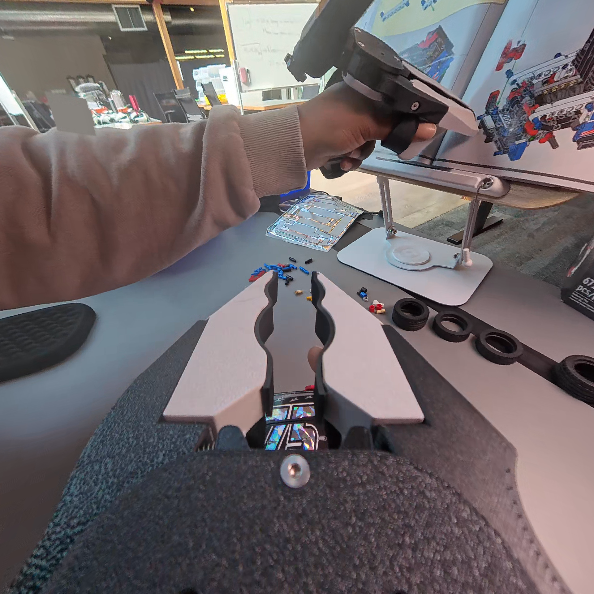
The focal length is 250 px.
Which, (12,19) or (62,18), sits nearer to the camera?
(12,19)

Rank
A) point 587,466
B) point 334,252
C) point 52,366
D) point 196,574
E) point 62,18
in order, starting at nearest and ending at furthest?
point 196,574
point 587,466
point 52,366
point 334,252
point 62,18

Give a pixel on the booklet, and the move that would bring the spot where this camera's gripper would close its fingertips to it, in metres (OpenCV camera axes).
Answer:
[546, 48], offset (0.218, -0.202, 0.065)

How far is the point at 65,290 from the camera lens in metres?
0.245

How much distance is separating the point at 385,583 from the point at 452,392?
0.047 m

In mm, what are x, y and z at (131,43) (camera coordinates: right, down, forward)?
(-2952, -4540, 4457)

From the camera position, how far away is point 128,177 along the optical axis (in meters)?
0.221

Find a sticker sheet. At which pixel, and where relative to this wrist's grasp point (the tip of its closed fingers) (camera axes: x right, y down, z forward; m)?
(313,221), offset (0.038, -0.157, 0.416)

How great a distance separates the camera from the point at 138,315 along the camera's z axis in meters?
0.398

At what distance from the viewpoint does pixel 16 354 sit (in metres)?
0.328

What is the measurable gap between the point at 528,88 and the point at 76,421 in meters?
0.561

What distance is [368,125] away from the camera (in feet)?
0.759

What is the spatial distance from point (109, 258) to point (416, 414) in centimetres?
28.9

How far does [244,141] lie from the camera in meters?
0.228

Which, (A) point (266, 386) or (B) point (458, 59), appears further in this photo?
(B) point (458, 59)

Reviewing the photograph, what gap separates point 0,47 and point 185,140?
621.0cm

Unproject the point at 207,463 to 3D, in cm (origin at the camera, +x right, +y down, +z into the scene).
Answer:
(-1.8, 3.4, 5.1)

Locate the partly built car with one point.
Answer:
(290, 421)

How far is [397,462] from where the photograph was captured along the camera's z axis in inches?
2.00

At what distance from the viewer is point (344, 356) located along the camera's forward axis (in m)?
0.081
